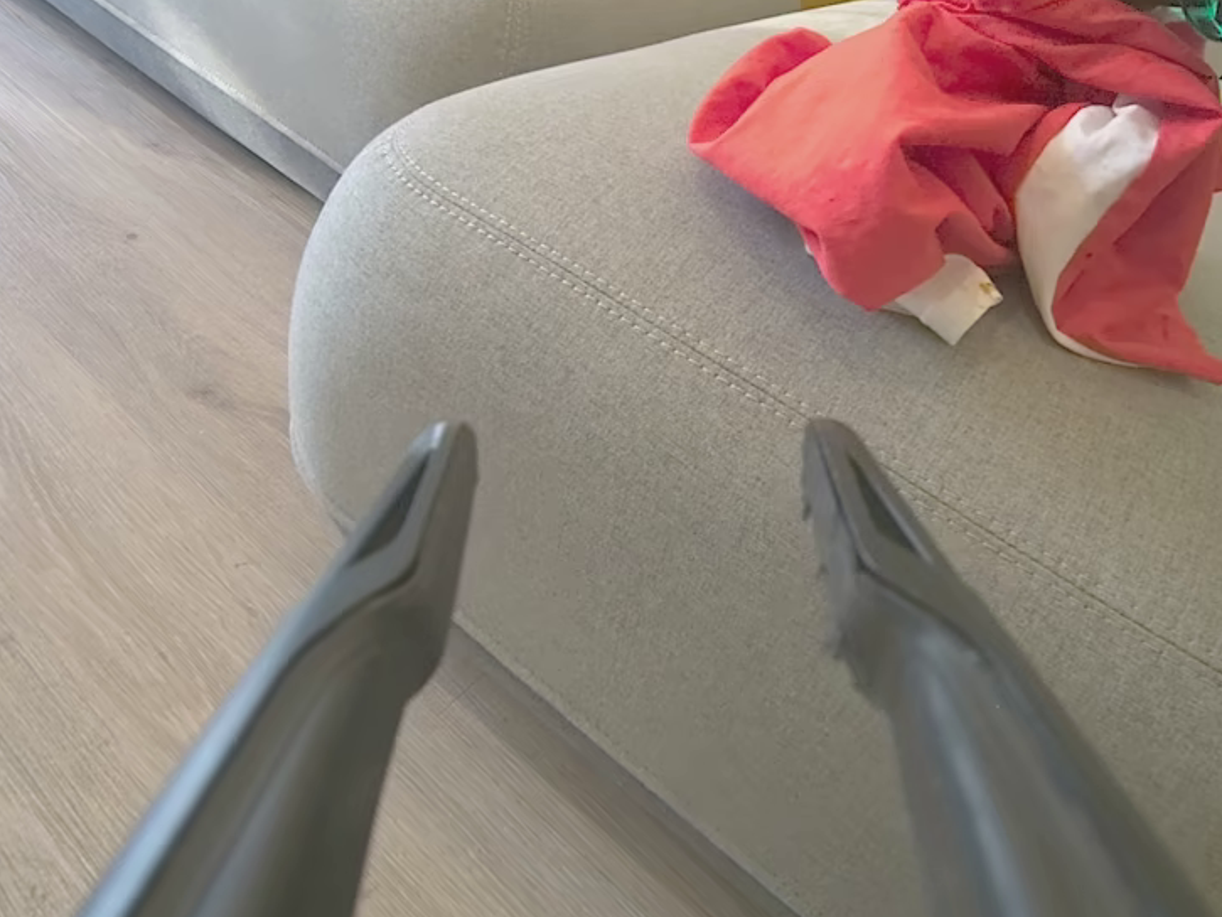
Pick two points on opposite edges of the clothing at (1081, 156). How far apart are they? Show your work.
Actual span ≈ 16.3 cm
Opposite edges: (850, 299), (1215, 74)
Apparent span = √((1215 - 850)² + (299 - 74)²) = 429 px
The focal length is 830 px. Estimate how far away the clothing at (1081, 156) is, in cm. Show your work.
Depth = focal length × actual span / apparent span = 830 × 16.3 / 429 = 31.5 cm
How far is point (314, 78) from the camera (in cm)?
75.5
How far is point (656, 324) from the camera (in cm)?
33.1
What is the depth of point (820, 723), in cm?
31.5
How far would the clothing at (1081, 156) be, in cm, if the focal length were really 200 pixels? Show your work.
Depth = focal length × actual span / apparent span = 200 × 16.3 / 429 = 7.6 cm
